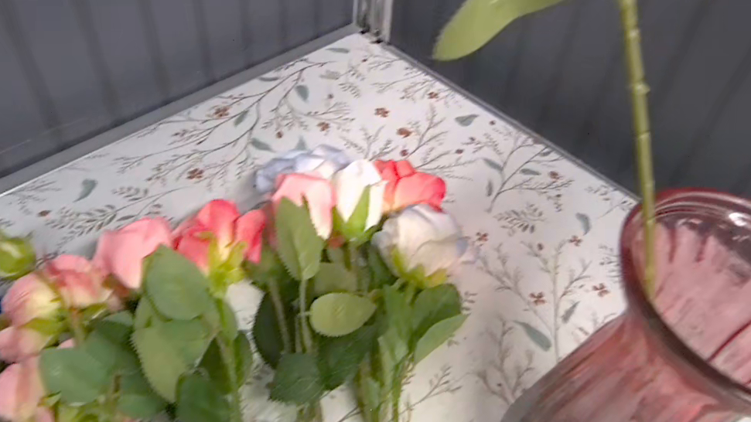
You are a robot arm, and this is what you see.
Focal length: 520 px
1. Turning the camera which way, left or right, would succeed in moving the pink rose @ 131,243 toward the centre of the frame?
Left.
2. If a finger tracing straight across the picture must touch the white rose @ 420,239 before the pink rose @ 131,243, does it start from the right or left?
Right.
